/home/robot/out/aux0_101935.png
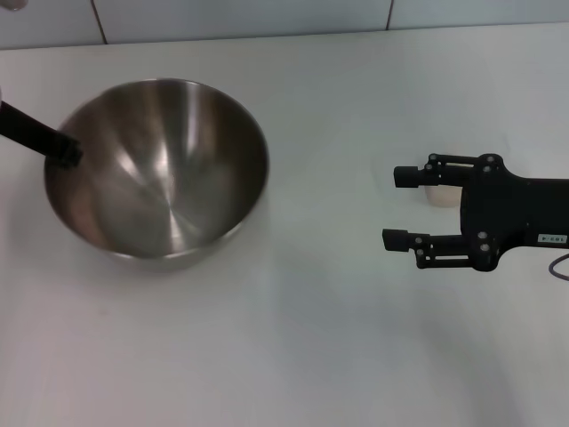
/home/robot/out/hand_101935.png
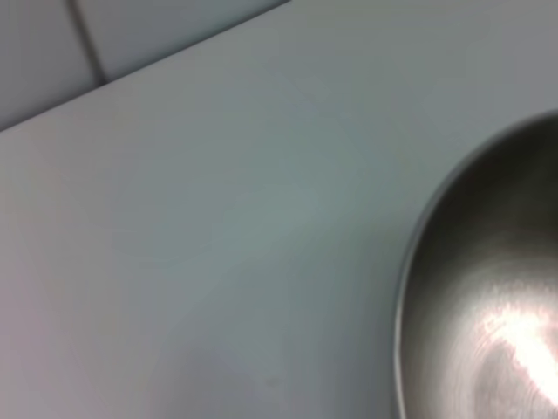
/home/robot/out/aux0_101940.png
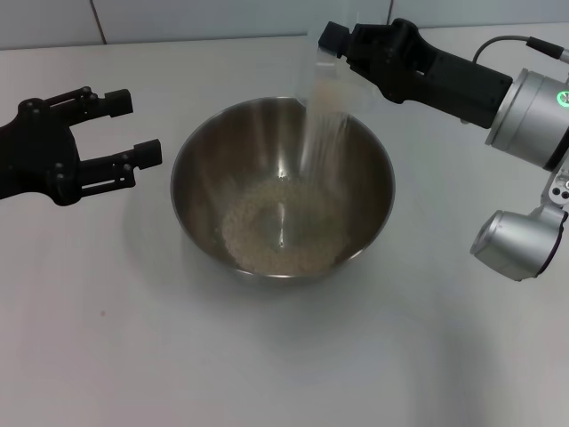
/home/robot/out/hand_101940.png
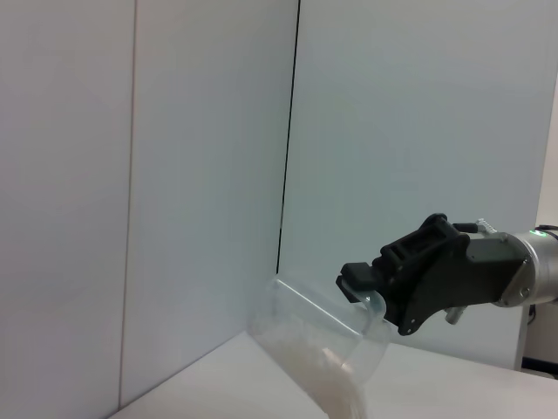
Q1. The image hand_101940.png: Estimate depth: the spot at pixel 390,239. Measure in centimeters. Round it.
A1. about 88cm

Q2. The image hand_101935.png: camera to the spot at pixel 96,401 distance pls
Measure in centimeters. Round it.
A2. about 25cm

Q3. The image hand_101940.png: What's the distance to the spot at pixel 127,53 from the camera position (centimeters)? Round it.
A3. about 56cm

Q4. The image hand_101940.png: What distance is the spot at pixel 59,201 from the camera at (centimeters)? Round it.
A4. about 50cm

